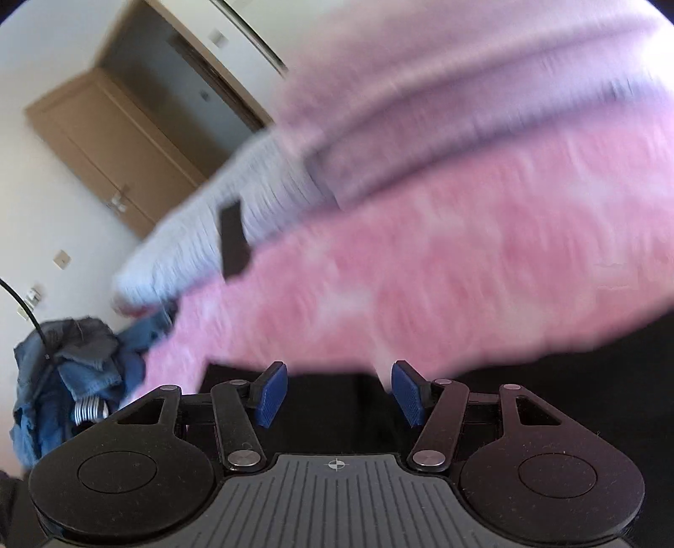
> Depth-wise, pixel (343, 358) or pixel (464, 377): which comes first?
pixel (464, 377)
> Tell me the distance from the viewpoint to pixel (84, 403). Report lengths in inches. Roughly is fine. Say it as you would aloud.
twenty-one inches
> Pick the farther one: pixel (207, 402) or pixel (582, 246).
pixel (582, 246)
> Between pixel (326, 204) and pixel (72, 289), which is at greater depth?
pixel (72, 289)
